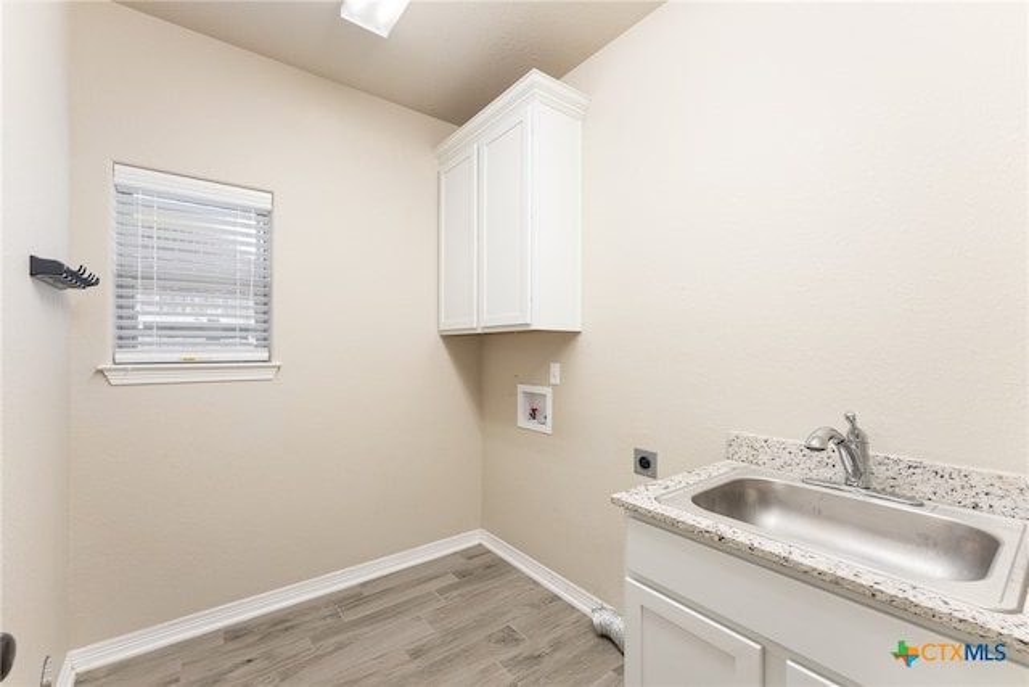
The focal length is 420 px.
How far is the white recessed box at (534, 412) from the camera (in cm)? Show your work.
Edge pixels: (535, 385), (535, 431)
Actual span ≈ 26.3 cm
Apparent span = 431 - 385 = 46 px
Distance from the camera = focal length × actual span / apparent span = 420 × 26.3 / 46 = 240.1 cm
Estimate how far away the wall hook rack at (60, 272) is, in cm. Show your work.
Edge pixels: (28, 267), (99, 284)
Actual span ≈ 20.9 cm
Apparent span = √((99 - 28)² + (284 - 267)²) = 73 px
Distance from the camera = focal length × actual span / apparent span = 420 × 20.9 / 73 = 120.2 cm
